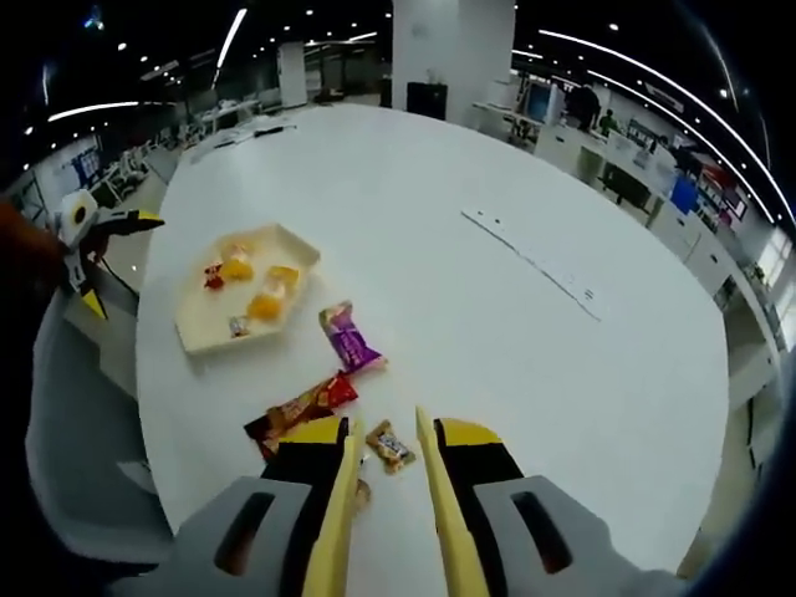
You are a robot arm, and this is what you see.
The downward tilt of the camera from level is 50 deg.
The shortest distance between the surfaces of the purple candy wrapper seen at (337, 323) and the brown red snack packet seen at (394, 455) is 5.3 centimetres.
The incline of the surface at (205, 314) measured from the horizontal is 1 deg.
